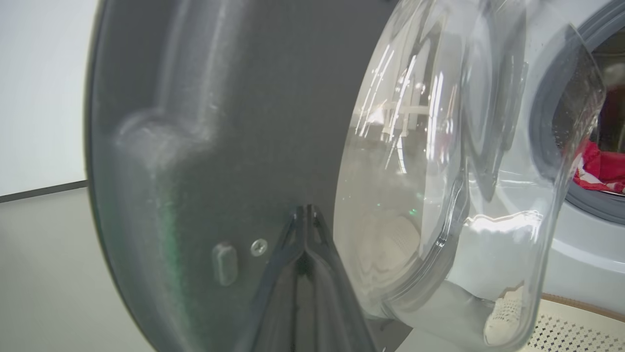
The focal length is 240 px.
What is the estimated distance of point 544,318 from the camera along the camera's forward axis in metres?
0.407

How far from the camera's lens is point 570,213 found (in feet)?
1.219

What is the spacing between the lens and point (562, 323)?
396 mm

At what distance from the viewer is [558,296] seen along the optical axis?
0.397m

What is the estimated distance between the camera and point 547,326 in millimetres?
407

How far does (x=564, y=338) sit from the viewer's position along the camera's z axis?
39.3cm

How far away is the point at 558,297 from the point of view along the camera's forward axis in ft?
1.301
